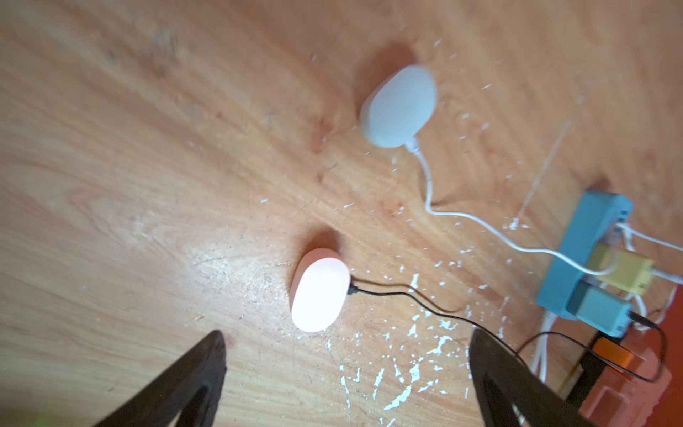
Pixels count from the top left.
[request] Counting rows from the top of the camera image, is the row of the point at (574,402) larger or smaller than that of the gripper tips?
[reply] Larger.
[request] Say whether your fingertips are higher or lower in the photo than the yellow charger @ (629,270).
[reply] Lower.
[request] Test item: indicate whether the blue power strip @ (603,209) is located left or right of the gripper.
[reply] Right.
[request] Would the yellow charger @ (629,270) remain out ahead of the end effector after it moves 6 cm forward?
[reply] Yes.
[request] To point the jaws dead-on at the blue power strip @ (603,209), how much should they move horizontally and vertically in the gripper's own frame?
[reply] 31.7 cm to the right; 4.8 cm down.
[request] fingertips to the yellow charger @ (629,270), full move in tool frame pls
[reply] 31.2 cm to the right; 8.9 cm down; 14.1 cm forward.
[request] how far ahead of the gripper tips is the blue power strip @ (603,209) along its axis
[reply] 19.7 cm.
